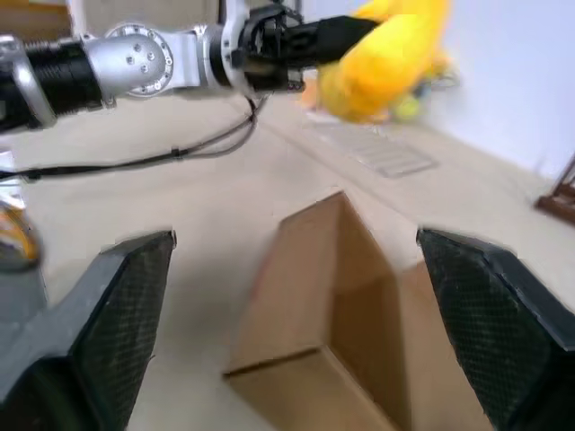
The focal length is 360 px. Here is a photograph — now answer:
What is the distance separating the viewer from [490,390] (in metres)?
0.069

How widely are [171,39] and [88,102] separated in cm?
8.2

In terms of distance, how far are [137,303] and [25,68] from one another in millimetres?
253

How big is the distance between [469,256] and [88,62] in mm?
284

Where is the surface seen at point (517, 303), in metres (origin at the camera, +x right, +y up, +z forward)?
(0.042, -0.016, 0.063)

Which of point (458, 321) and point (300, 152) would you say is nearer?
point (458, 321)

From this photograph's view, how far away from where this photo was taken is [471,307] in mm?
76

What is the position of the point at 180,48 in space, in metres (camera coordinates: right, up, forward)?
(-0.083, 0.135, 0.288)

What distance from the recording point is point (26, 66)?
243 millimetres

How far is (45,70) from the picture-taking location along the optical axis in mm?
249

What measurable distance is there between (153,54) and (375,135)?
53.9 centimetres

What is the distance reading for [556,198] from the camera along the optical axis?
52.4 cm

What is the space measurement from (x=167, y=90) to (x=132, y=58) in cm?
3.6

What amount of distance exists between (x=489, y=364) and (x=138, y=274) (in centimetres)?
7.4

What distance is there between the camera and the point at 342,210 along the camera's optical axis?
0.259 metres

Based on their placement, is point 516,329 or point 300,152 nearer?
point 516,329

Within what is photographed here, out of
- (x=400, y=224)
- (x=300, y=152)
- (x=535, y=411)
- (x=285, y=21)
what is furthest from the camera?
(x=300, y=152)

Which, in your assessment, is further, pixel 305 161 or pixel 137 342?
pixel 305 161

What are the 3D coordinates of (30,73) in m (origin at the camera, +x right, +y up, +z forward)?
(-0.175, 0.098, 0.245)

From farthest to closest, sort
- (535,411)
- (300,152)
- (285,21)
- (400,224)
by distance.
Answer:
1. (300,152)
2. (400,224)
3. (285,21)
4. (535,411)

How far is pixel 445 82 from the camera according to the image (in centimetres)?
76.5

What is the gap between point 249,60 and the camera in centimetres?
27.2

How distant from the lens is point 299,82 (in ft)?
0.991
